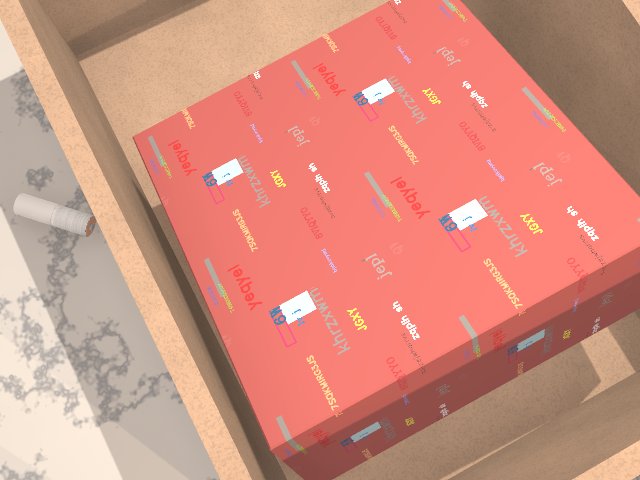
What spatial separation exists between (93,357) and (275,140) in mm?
189

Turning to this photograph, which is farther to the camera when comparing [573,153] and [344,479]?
[344,479]

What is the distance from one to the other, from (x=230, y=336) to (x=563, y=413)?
229mm

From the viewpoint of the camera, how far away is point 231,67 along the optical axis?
51.0 centimetres

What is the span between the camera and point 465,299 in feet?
1.062

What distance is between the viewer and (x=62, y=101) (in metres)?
0.324

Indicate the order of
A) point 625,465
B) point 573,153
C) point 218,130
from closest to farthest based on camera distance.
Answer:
point 625,465, point 573,153, point 218,130

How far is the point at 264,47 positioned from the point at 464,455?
0.297 m

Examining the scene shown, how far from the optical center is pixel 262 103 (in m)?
0.403

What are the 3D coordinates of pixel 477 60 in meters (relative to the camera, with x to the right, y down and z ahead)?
(0.081, -0.092, 0.385)

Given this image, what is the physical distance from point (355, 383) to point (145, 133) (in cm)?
18.8

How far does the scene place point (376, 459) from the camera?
1.470 feet

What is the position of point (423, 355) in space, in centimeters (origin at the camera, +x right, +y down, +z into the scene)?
(4.4, 4.9, 31.6)

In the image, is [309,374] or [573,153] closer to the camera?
[309,374]

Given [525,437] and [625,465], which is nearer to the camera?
[625,465]

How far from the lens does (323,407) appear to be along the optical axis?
31.4 centimetres

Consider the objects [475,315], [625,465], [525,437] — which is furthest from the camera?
[525,437]

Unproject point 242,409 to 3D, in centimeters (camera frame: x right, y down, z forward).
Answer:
(-4.1, 8.9, 39.4)

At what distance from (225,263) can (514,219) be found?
0.447ft

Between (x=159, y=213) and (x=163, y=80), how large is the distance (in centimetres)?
9.4

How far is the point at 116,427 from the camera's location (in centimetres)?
45.6

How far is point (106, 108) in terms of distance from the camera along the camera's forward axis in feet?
1.651

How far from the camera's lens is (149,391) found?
1.513ft
